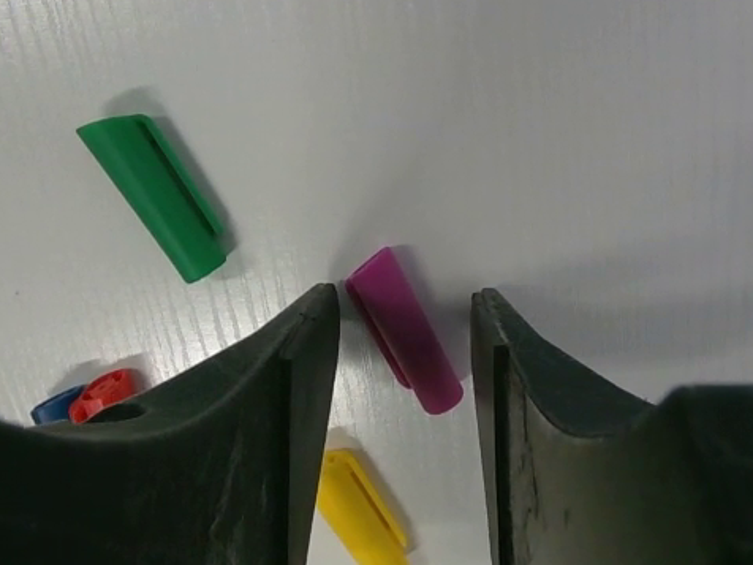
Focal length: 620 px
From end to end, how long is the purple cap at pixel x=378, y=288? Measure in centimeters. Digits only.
4.1
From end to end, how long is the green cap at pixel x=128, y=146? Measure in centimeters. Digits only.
4.0
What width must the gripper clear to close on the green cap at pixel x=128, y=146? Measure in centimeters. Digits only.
1.4
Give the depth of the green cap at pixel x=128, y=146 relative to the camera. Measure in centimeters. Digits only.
13.4
